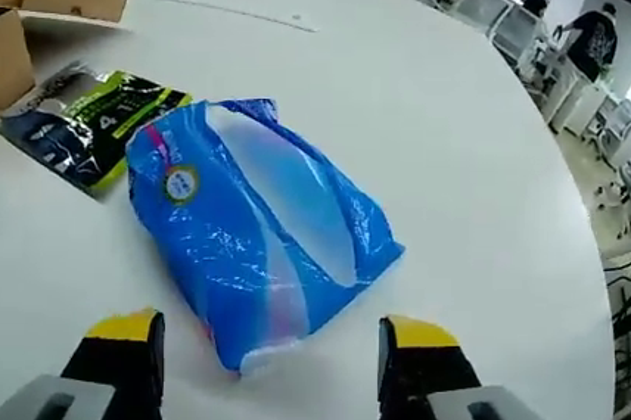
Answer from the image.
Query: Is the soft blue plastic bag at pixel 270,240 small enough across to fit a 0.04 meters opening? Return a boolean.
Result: false
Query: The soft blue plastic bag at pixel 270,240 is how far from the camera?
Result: around 0.121 meters
